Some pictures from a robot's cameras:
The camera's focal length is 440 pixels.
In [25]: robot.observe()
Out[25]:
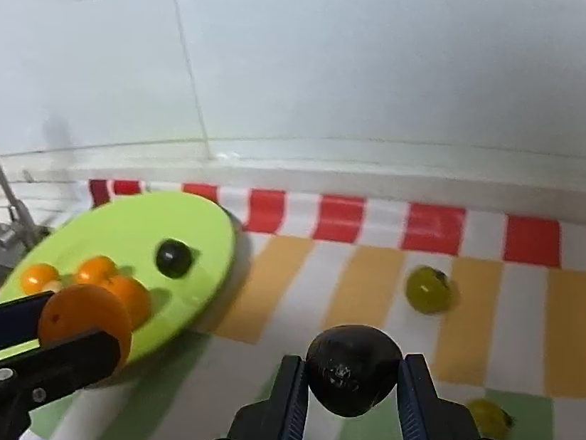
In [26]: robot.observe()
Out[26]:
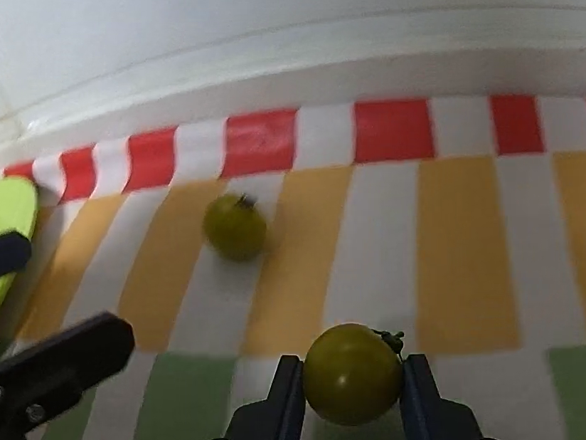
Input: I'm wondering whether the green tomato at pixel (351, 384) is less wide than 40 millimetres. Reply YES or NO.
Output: YES.
